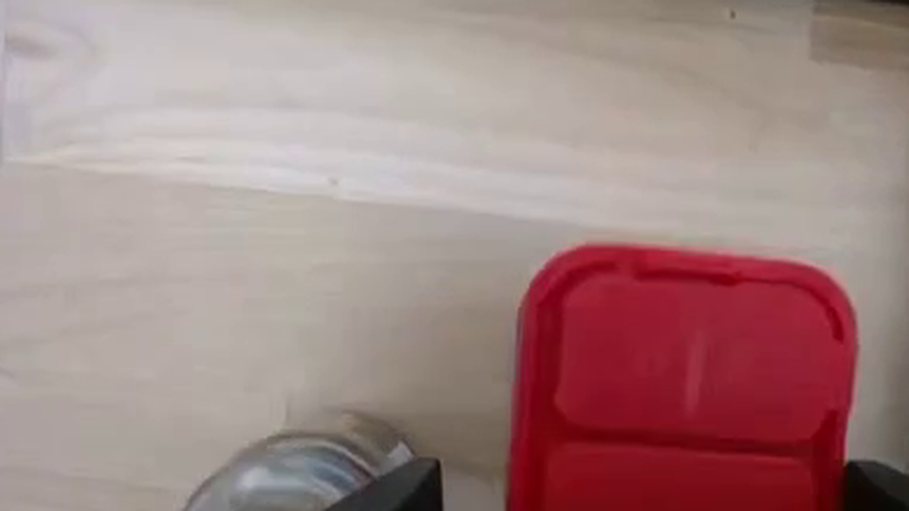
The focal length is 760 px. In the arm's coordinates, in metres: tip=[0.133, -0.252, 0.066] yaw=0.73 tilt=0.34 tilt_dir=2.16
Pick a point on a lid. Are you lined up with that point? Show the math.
Lid: at (689, 350)
Going straight down, the gripper lands at: (643, 486)
Error right in the image ≈ 0.007 m
Error up in the image ≈ 0.019 m
Image right, in the arm's axes = (cos(yaw), sin(yaw)) = (cos(0.73), sin(0.73)) = (0.745, 0.667)
Image up, in the arm's axes = (-sin(yaw), cos(yaw)) = (-0.667, 0.745)
Move = error right × image right + error up × image up = 0.007 × (0.745, 0.667) + 0.019 × (-0.667, 0.745) = (-0.007, 0.019) m
New position = tip + move = (0.133, -0.252) + (-0.007, 0.019) = (0.126, -0.233) m
Length of the move = √((-0.007)² + 0.019²) = 0.02025 m
Lined up (within 0.02 m)? 0.02025 ≥ 0.02, so no
